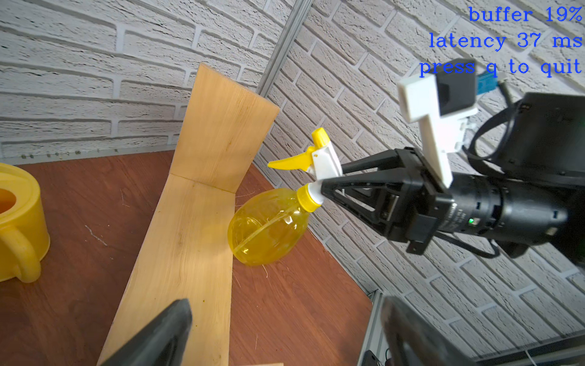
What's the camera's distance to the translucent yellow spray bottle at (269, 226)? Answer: I'd say 25.3cm.
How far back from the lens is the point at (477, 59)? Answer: The camera is 43.1cm from the point at (477, 59).
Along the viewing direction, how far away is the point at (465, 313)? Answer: The camera is 54.9cm from the point at (465, 313).
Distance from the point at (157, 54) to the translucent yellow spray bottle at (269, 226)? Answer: Looks like 44.9cm.
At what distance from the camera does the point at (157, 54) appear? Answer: 44.3cm.
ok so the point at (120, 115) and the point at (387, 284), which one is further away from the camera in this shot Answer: It would be the point at (387, 284).
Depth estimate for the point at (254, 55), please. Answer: About 62.5cm from the camera.
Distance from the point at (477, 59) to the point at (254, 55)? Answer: roughly 55.2cm
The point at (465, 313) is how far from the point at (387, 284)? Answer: About 19.3cm.
